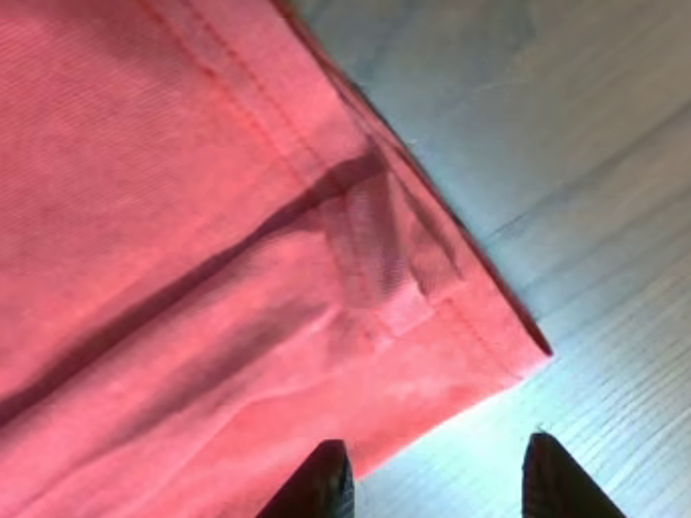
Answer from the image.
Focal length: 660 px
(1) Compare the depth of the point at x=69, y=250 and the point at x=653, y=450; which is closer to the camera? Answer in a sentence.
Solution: That's the point at x=69, y=250.
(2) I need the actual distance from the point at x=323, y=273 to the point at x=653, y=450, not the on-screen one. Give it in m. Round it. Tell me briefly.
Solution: Straight line: 0.17 m.
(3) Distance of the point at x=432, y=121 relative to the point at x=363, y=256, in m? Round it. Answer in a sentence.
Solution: That's roughly 0.04 m.
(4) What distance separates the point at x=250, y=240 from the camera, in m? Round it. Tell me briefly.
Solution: 0.17 m from the camera.
